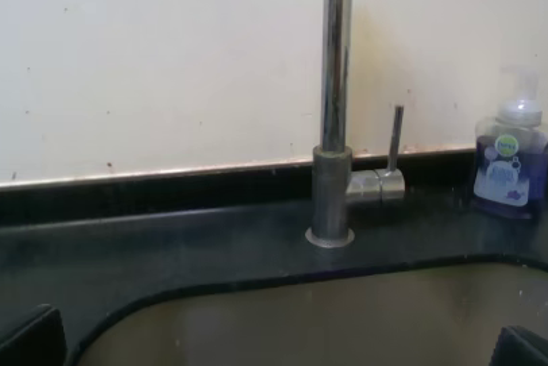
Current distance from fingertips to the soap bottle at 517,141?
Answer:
That's about 17.3 inches.
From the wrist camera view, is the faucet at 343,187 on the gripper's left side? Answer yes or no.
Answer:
no
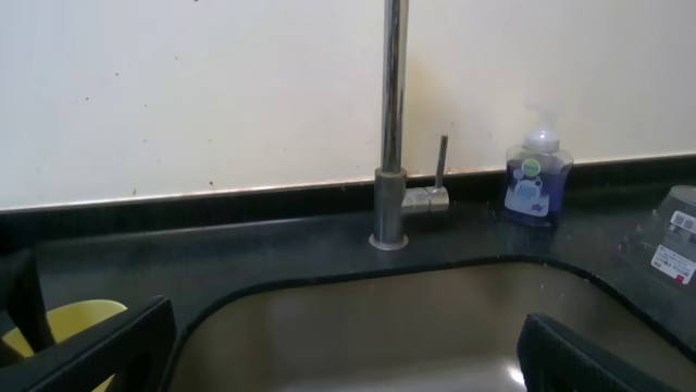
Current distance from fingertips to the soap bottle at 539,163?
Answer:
That's about 17.3 inches.
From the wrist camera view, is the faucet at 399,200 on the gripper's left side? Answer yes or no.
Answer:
no
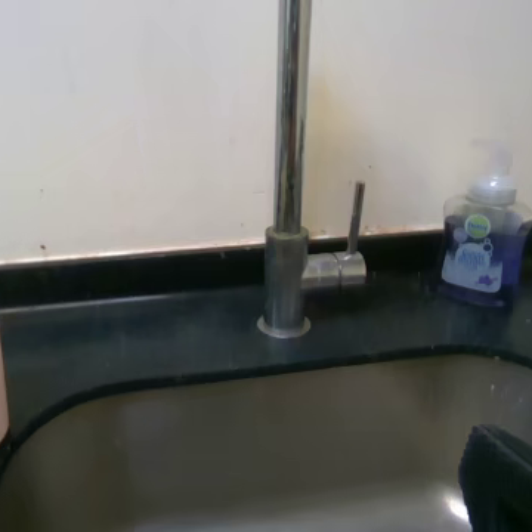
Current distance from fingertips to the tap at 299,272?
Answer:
That's about 12.5 inches.
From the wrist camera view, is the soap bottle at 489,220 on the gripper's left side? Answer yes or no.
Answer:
no
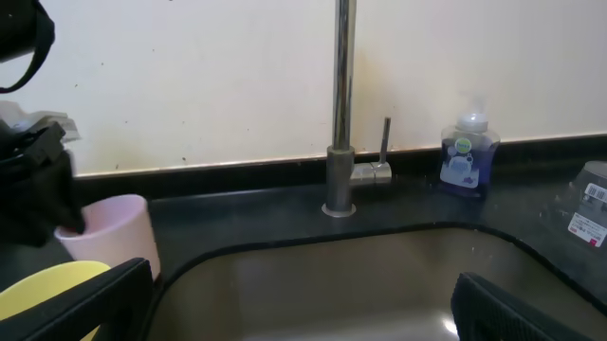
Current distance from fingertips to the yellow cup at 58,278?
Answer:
That's about 9.2 inches.
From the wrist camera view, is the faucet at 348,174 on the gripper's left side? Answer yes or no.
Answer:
no
